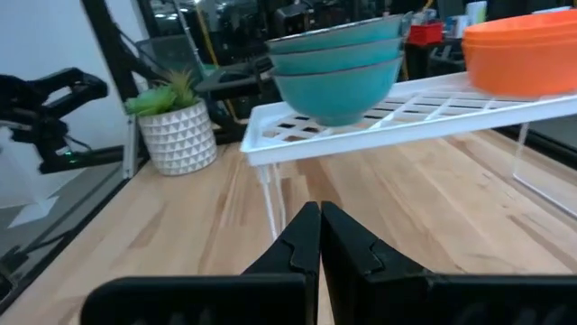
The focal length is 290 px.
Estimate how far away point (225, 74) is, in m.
1.192
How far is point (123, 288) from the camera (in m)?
0.034
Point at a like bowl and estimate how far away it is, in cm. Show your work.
Location: (331, 96)
Edge pixels: (285, 101), (389, 88)
Size in pixels = sqrt((389 - 285)**2 + (101 - 88)**2) = 105 px
Real size ~ 8.8 cm
Depth = focal length * real size / size in pixels = 290 * 8.8 / 105 = 24.3 cm
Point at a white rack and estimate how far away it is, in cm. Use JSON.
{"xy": [434, 107], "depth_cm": 27.5}
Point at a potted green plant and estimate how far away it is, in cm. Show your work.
Location: (167, 107)
Edge pixels: (155, 86), (197, 169)
Size in pixels = sqrt((197 - 155)**2 + (169 - 86)**2) = 93 px
Real size ~ 18.2 cm
Depth = focal length * real size / size in pixels = 290 * 18.2 / 93 = 56.8 cm
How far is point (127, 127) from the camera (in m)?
0.650
